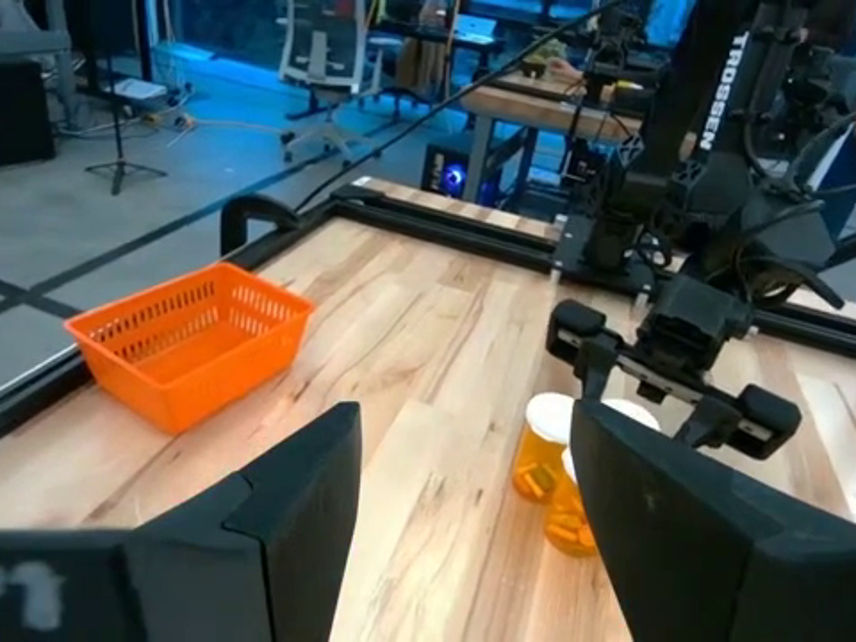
* **the white cap at [548, 407] lateral offset from jaws (inches; use signs: + is right):** 3.0
* **hand move to the pill bottle at [535, 471] (inches; positive means right and down and forward):** (2.7, 6.7, 9.4)
* **distance, fingertips to the basket at [184, 345] (inches):** 17.0
